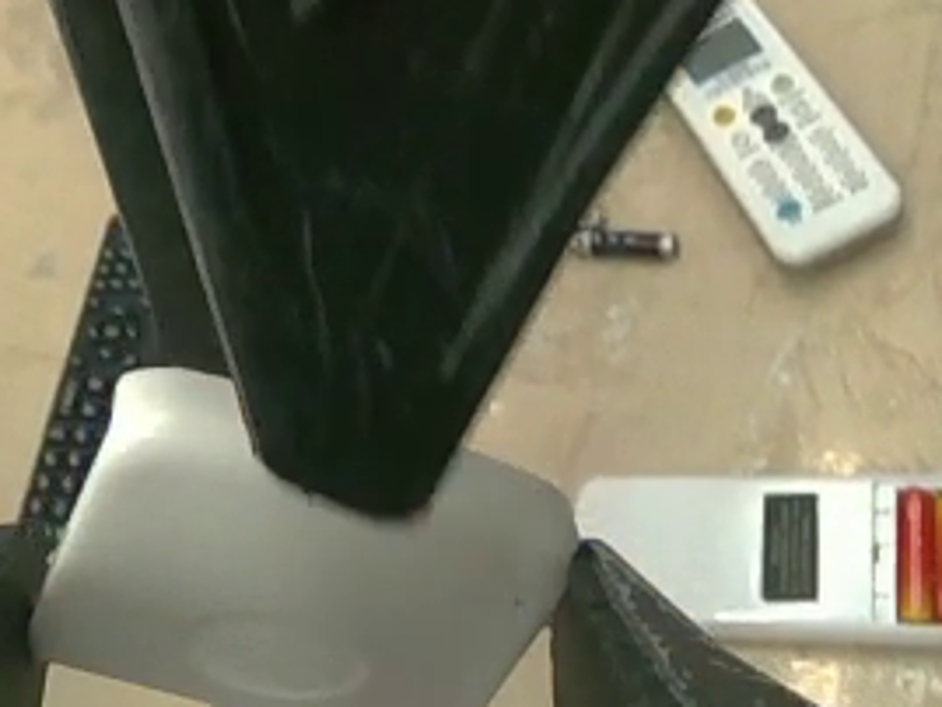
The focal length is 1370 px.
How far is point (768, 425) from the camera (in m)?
0.48
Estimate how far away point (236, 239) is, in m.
0.09
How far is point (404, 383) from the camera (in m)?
0.10
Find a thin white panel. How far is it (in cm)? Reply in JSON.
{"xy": [281, 607], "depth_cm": 12.9}
